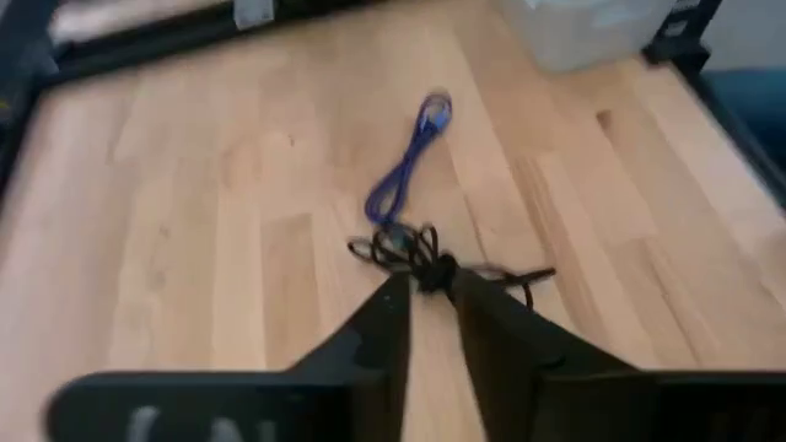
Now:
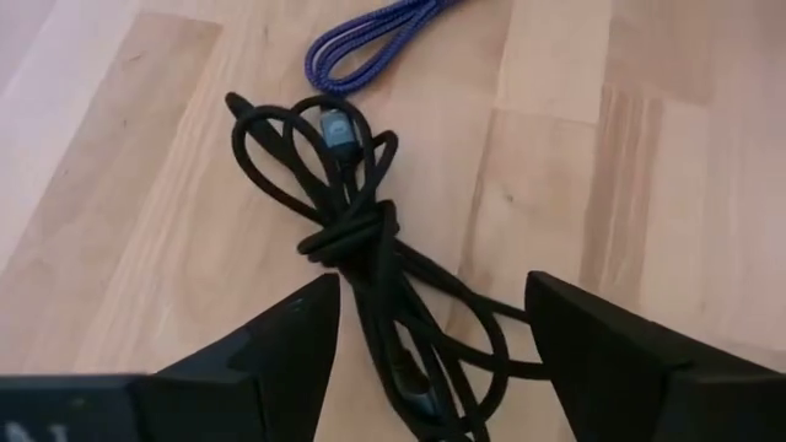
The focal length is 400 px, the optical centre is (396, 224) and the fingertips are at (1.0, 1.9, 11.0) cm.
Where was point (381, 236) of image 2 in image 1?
[454, 270]
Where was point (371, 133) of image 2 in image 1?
[414, 230]
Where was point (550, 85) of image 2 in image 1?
[482, 168]
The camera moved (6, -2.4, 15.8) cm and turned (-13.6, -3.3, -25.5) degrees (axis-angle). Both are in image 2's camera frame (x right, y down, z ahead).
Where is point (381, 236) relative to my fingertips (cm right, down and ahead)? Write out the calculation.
In image 1: (454, 270)
Lens distortion: small
Without the rotation = (454, 270) rotated by (13.6, 3.3, 25.5) degrees = (472, 203)
Shift in x = 472 − 381 = 91 px
Pixels from centre = 472 − 396 = 76 px
Depth = (focal length × move right − pixels from centre × move ahead) / shift = (400 × 6 − 76 × 15.8) / 91 = (2400 − 1200.8) / 91 = 1199.2 / 91 = 13.2 cm
Right of the camera = (x − centre x) × depth / focal length = (381 − 396) × 13.2 / 400 = -0.5 cm
Down from the camera = (y − centre y) × depth / focal length = (236 − 224) × 13.2 / 400 = 0.4 cm
From the fingertips = (right, down, depth) − fingertips = (-0.5, 0.4, 13.2) − (1.0, 1.9, 11.0) = (-1.5, -1.5, 2.2) cm
Would closing now pinch that exact spot? no
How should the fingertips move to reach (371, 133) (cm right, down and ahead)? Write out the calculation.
In image 1: (414, 230)
Lens distortion: small
Without the rotation = (414, 230) rotated by (13.6, 3.3, 25.5) degrees = (454, 149)
Shift in x = 454 − 371 = 83 px
Pixels from centre = 454 − 396 = 58 px
Depth = (focal length × move right − pixels from centre × move ahead) / shift = (400 × 6 − 58 × 15.8) / 83 = (2400 − 916.4) / 83 = 1483.6 / 83 = 17.9 cm
Right of the camera = (x − centre x) × depth / focal length = (371 − 396) × 17.9 / 400 = -1.1 cm
Down from the camera = (y − centre y) × depth / focal length = (133 − 224) × 17.9 / 400 = -4.1 cm
From the fingertips = (right, down, depth) − fingertips = (-1.1, -4.1, 17.9) − (1.0, 1.9, 11.0) = (-2.1, -6.0, 6.9) cm
Would closing now pinch that exact spot? no
